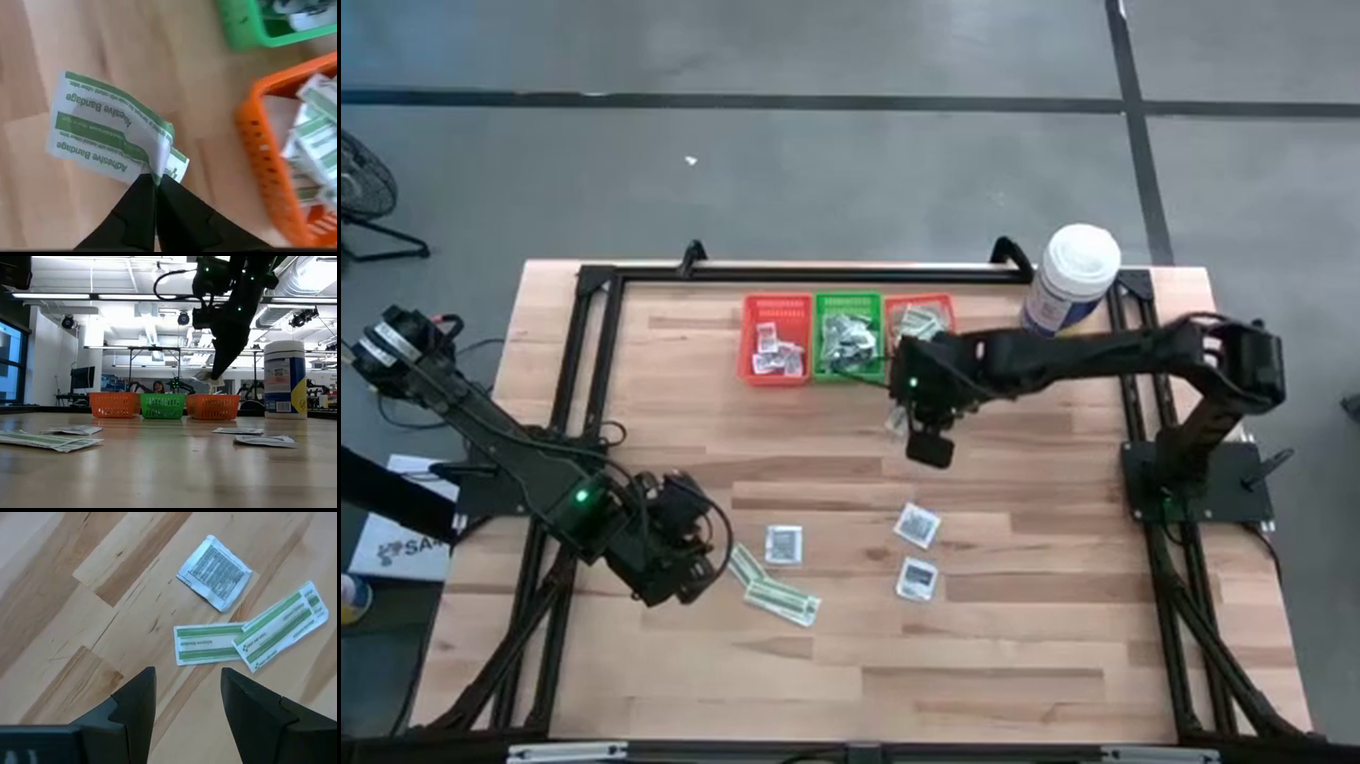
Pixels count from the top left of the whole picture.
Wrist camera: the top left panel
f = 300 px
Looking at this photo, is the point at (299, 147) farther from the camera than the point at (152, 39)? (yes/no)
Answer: no
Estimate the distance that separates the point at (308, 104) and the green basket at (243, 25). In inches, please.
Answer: 2.2 in
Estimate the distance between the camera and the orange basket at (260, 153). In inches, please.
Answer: 7.0 in
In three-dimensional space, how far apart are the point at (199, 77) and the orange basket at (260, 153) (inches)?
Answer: 2.5 in
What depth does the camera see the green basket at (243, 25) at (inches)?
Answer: 6.8 in
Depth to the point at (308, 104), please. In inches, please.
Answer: 6.7 in
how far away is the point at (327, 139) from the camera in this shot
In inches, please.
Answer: 6.6 in
